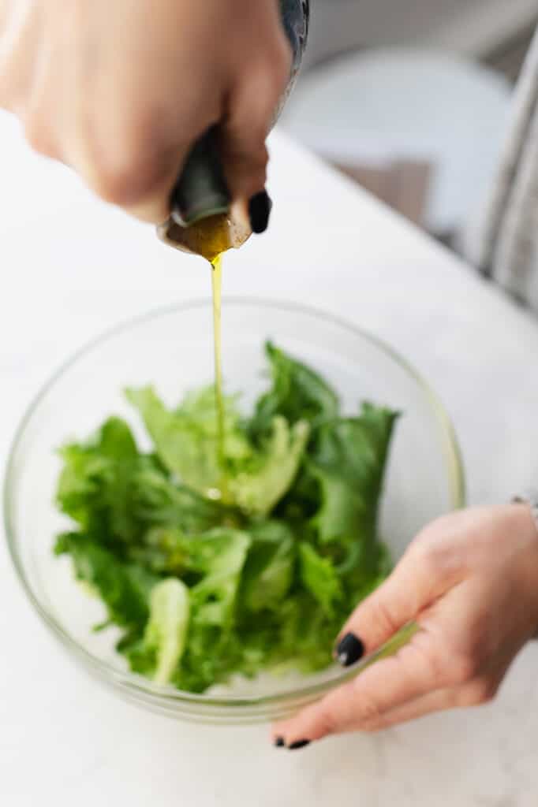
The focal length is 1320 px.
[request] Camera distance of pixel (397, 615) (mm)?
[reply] roughly 612 mm
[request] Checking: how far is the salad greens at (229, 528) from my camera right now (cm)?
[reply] roughly 68.8 cm
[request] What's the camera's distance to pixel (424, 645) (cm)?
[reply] roughly 61.0 cm
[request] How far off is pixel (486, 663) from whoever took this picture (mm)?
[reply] roughly 609 mm
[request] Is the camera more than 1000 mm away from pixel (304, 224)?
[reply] no
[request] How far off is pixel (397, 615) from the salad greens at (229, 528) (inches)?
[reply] roughly 4.5 in
